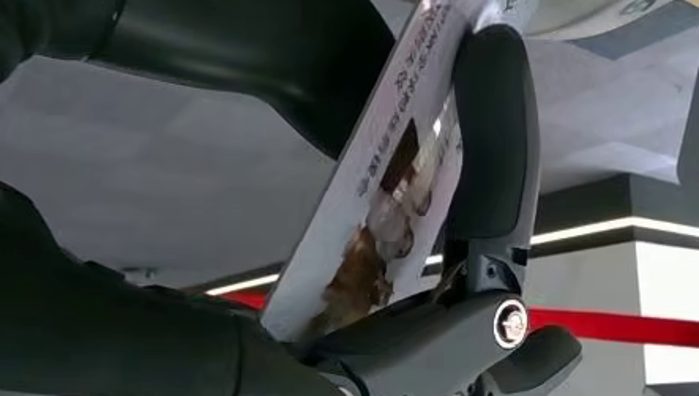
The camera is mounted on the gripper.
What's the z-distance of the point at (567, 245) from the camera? Somewhere near 3.58 metres.
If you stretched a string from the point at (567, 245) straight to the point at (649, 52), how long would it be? Best guess: 1.80 metres.
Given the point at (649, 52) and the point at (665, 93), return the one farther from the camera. The point at (665, 93) is the farther one.
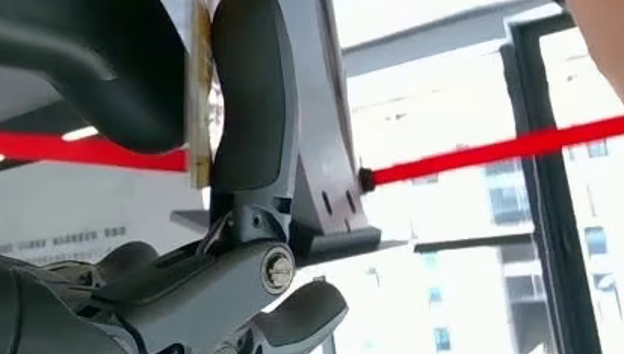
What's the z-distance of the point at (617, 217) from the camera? Somewhere near 3.77 metres.
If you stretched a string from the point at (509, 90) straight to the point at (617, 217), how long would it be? Best guess: 0.93 metres.
